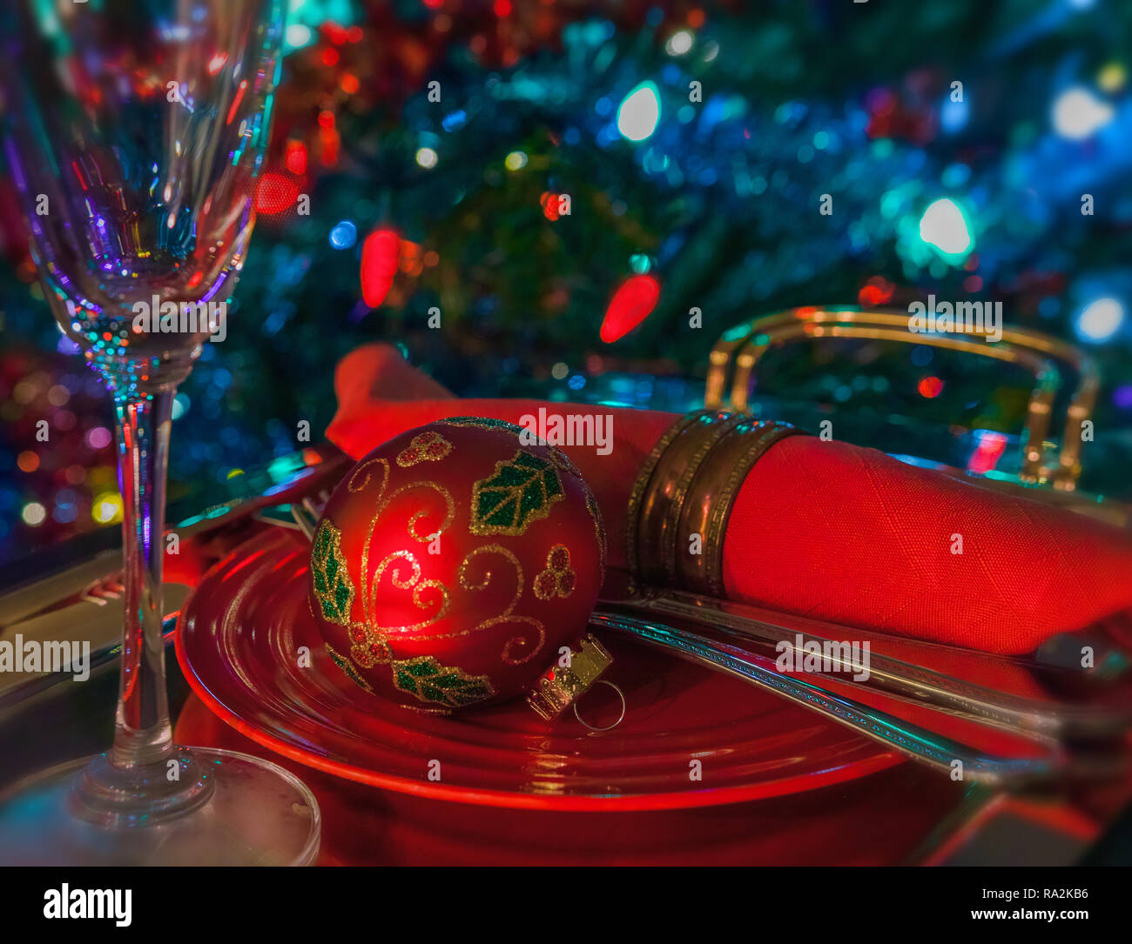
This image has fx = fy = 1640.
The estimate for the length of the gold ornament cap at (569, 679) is 22 mm.
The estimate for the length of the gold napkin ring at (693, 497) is 49 mm.
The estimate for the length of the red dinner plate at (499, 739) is 167 mm.
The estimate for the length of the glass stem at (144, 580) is 81 mm.
